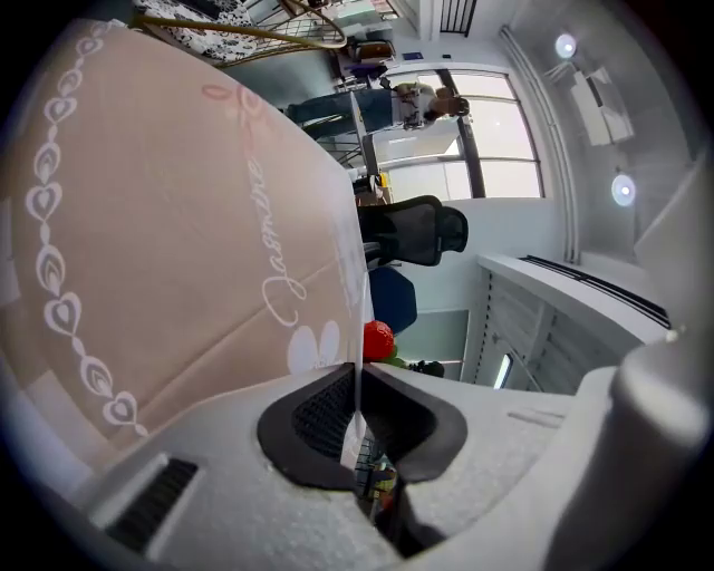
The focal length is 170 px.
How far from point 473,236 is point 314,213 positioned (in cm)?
386.7

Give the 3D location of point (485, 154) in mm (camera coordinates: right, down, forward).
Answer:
(2868, -2863, 2667)

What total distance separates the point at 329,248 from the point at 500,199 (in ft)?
13.882

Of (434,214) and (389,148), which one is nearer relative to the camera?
(434,214)

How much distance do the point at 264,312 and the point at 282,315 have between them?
24 mm

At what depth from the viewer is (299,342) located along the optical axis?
0.581 ft

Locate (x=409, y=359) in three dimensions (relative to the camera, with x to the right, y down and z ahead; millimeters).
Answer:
(1452, 2158, 4313)

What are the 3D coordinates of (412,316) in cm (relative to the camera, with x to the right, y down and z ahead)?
(34.8, 21.8, 103.3)

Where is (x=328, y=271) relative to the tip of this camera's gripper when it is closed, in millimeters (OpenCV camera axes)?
(-54, -70, 155)

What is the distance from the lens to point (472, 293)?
3389mm

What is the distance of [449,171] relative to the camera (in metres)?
3.081

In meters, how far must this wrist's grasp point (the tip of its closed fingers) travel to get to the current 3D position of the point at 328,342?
0.146

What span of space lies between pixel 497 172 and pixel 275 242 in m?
4.795

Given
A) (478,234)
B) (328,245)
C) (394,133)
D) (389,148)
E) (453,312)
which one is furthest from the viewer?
(453,312)

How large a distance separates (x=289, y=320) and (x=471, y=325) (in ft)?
14.991

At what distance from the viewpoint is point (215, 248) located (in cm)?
9.6

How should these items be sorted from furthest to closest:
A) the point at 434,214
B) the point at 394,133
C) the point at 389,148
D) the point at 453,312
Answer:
the point at 453,312, the point at 389,148, the point at 394,133, the point at 434,214

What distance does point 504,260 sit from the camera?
241.3 cm

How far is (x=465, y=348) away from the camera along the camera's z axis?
3.796 meters

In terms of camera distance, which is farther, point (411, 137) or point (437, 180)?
point (437, 180)

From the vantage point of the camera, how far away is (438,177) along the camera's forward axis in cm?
318.7

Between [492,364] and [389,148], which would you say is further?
[492,364]

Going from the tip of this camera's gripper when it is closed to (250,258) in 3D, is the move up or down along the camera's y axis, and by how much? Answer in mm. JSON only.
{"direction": "up", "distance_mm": 73}

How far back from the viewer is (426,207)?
78.2 centimetres

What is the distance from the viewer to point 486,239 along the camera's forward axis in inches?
117.83

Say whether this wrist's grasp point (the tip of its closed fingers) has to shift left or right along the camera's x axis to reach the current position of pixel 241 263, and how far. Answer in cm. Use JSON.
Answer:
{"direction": "left", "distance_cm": 9.9}

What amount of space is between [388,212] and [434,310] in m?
3.455
